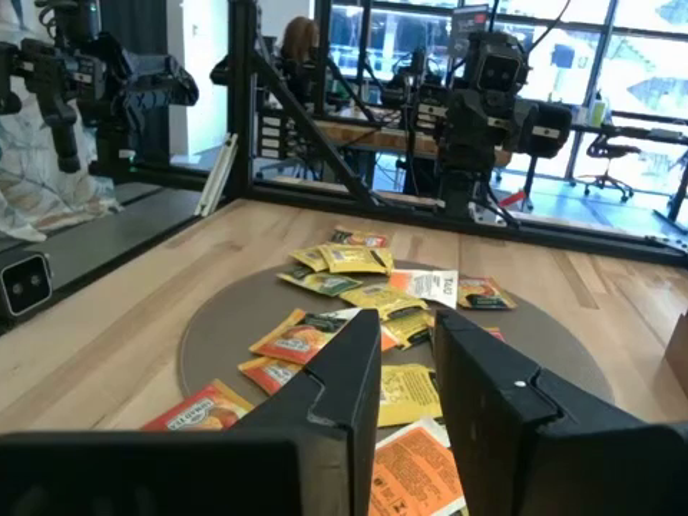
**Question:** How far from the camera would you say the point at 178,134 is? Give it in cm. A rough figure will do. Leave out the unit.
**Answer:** 363

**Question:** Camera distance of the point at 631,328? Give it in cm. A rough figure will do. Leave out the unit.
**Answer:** 49

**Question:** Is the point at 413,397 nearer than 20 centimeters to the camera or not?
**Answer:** no

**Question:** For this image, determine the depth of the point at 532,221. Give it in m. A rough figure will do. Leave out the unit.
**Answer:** 0.77

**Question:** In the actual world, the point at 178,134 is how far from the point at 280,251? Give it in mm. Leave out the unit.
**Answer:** 3380

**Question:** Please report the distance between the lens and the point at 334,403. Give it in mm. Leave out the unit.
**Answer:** 64

